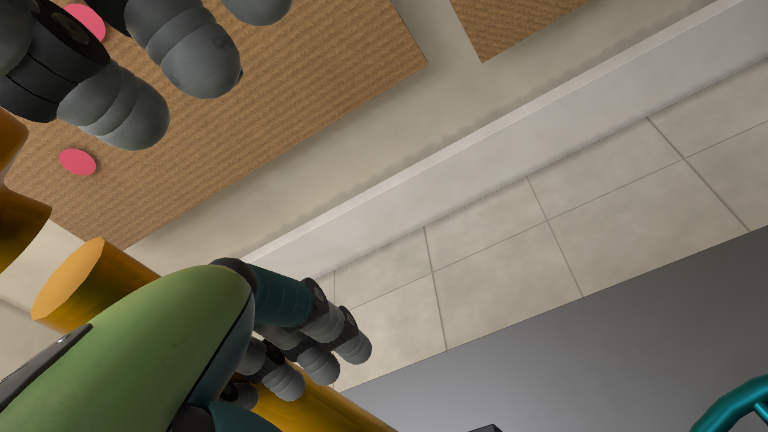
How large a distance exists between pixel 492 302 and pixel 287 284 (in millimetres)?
1668

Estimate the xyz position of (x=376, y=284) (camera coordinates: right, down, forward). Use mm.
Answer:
(-33, 303, 2137)

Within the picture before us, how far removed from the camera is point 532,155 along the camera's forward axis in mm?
1975

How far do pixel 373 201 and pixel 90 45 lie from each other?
2.004 meters

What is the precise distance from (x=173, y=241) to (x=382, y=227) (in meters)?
1.017

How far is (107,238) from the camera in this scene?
6.696 feet

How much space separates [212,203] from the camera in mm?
2183

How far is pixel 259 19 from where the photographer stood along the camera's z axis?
0.281 ft

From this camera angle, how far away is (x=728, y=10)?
1.624 m

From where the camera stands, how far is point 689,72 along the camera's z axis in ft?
5.808

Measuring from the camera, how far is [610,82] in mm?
1776

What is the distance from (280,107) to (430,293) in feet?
2.998

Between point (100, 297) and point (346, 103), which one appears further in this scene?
point (346, 103)

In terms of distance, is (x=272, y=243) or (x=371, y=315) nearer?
(x=371, y=315)

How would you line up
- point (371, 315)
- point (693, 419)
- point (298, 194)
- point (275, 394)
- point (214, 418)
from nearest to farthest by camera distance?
point (214, 418)
point (275, 394)
point (693, 419)
point (371, 315)
point (298, 194)

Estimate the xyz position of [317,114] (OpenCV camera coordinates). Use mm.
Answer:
(-236, -360, 1714)

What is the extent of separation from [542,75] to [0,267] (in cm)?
195.1

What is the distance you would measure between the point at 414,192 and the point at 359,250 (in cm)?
42.0

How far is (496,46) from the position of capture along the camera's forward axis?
62.61 inches

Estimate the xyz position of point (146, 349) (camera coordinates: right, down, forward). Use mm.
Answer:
(-45, 25, 91)

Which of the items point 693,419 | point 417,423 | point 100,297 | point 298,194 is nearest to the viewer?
point 100,297

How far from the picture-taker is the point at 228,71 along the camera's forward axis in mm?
88

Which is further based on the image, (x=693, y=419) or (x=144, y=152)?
(x=144, y=152)
